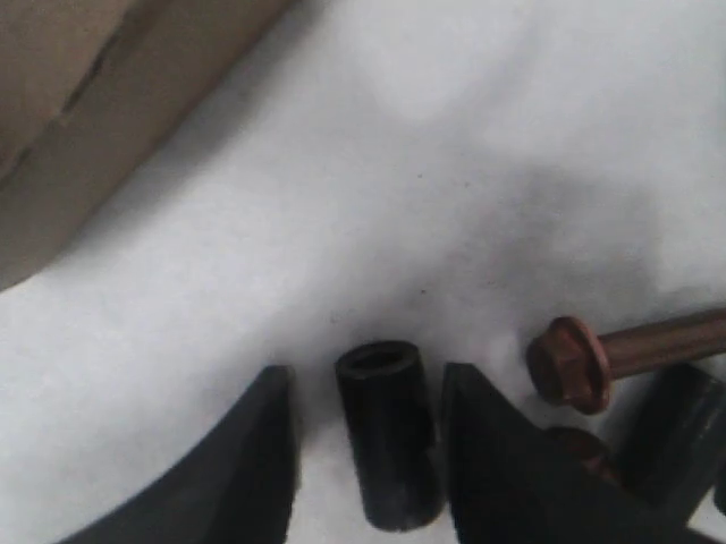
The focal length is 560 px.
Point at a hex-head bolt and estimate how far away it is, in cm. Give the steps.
Position in the image: (635, 346)
Edges: (529, 368), (701, 358)
Span in pixels = sqrt((701 - 529)^2 + (368 - 358)^2) = 172 px
Real span ≈ 3.7 cm
Depth = focal length * real span / span in pixels = 560 * 3.7 / 172 = 12.0 cm
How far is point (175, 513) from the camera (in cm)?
6.7
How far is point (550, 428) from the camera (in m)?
0.130
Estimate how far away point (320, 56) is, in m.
0.112
